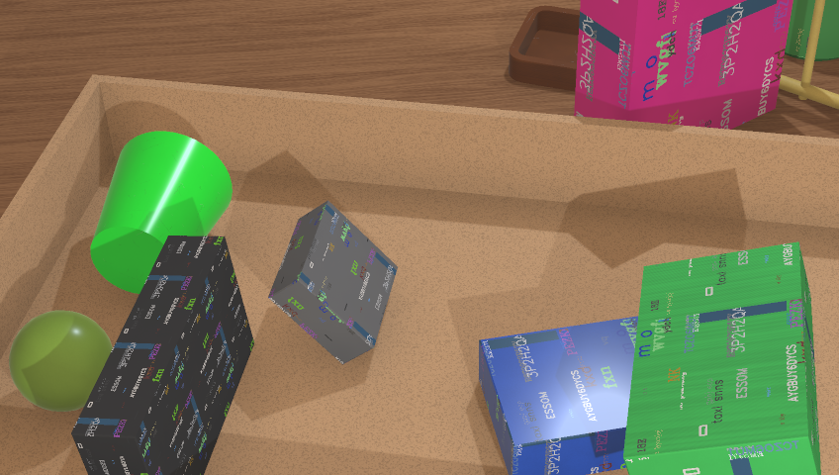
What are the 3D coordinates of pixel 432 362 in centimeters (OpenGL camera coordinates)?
(0.9, -8.2, -93.9)

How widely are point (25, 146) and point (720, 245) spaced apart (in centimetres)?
54.6

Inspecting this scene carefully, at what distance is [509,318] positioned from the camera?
0.969 metres

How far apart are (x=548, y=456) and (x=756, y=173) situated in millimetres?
294

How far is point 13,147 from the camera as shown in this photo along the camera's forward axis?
1.137 meters

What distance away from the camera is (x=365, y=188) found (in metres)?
1.082

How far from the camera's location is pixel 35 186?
977 mm

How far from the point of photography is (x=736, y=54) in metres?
1.085

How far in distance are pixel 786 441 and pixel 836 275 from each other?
0.301 meters

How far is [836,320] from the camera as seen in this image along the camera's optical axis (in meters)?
0.961

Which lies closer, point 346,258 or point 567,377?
point 567,377

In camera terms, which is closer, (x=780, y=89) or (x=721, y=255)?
(x=721, y=255)

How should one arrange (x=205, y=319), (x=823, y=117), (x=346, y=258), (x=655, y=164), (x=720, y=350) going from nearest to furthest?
1. (x=720, y=350)
2. (x=205, y=319)
3. (x=346, y=258)
4. (x=655, y=164)
5. (x=823, y=117)

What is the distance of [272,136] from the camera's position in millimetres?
1075

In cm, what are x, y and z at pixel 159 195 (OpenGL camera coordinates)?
(-17.4, 2.8, -96.0)

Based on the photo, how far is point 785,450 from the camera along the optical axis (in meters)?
0.726

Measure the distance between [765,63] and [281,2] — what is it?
1.454ft

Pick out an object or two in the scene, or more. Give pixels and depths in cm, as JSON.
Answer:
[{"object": "cup", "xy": [156, 204], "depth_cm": 95.5}]
